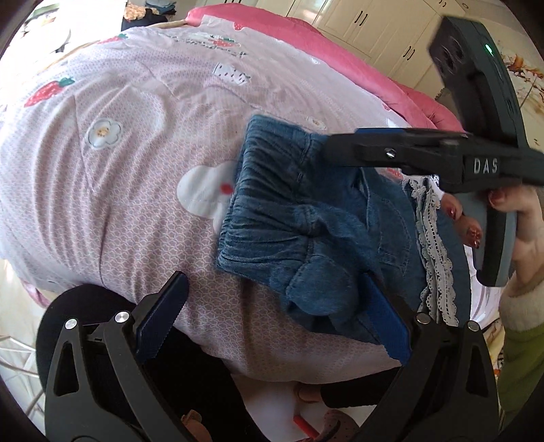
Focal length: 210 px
Input: How far is the pink strawberry-print quilt at x=112, y=177 from where the picture was taken?
(A) 20 centimetres (B) 11 centimetres (C) 35 centimetres
Output: (B)
Input: Between the spot at x=242, y=352 and the pink strawberry-print quilt at x=112, y=177, how far is it?
(A) 38 centimetres (B) 14 centimetres (C) 23 centimetres
Output: (B)
Input: How much farther away does the spot at x=353, y=114 sit than the spot at x=367, y=337?
(A) 17 centimetres (B) 27 centimetres (C) 42 centimetres
Output: (B)
Input: how far apart the spot at x=353, y=114 and the spot at x=252, y=338
(A) 25 centimetres (B) 128 centimetres (C) 43 centimetres (D) 74 centimetres
Output: (C)
Input: Guess how far the spot at x=271, y=350 is from the lens.
(A) 12 centimetres (B) 23 centimetres
Output: (A)
Input: Is the spot at x=282, y=61 nearer to the camera than the spot at x=346, y=173, or the other way round?
(A) the spot at x=346, y=173 (B) the spot at x=282, y=61
Output: (A)
Input: Along the viewing direction, how far away is the spot at x=242, y=352?
(A) 11 centimetres (B) 7 centimetres
Output: (A)
